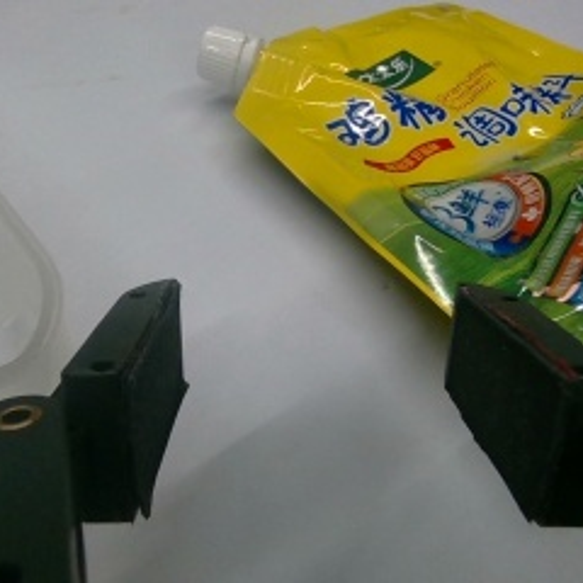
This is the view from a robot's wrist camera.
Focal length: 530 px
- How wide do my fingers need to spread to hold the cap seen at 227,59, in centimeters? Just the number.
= 2.0
